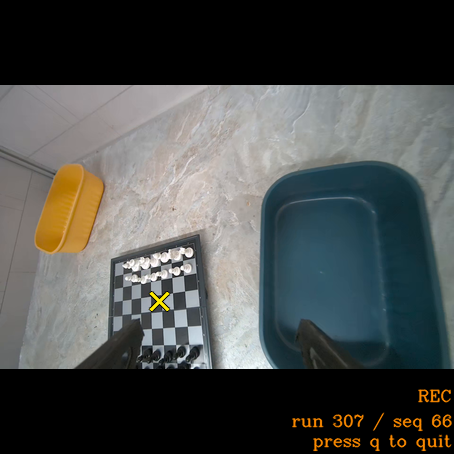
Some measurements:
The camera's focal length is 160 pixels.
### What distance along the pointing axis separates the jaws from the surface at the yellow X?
170 millimeters

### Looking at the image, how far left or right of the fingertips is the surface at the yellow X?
left: 115 millimeters

